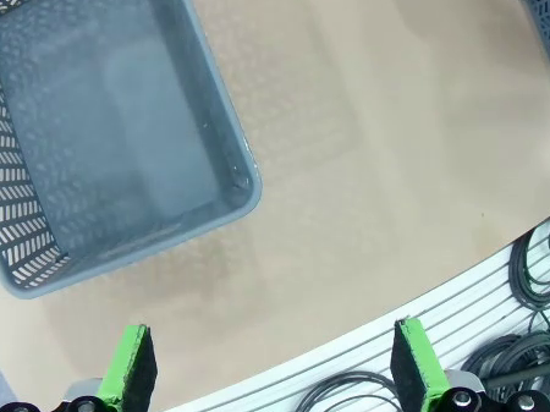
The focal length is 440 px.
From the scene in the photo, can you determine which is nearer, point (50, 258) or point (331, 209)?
point (50, 258)

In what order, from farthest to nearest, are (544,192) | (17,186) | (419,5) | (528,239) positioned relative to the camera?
(528,239) → (544,192) → (419,5) → (17,186)

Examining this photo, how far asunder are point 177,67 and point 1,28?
21.1 cm

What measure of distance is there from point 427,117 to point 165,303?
0.350 m

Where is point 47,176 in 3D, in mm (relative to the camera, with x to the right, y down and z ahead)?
(-235, -29, 415)

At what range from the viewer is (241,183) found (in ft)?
1.264

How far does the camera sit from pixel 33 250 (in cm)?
37.0

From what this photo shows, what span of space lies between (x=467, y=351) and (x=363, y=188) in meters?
0.400

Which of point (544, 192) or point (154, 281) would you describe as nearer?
point (154, 281)

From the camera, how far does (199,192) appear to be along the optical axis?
437 millimetres

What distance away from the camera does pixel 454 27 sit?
47.0 cm

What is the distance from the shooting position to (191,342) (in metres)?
0.453

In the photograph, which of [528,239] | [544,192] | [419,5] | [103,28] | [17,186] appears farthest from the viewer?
[528,239]

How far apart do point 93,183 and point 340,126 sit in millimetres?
262

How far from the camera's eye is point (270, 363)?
0.468m

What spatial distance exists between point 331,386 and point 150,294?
0.333 meters

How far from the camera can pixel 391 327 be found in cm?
63.7

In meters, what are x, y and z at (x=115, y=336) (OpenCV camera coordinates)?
(-0.170, 0.142, 0.441)

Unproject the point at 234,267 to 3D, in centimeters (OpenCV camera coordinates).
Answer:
(-4.2, 6.3, 45.4)

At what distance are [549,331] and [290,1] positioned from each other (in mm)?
689

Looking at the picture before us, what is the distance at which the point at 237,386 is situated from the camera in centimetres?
61.0

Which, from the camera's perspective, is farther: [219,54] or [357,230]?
[357,230]

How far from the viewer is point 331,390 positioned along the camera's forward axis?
62.9cm
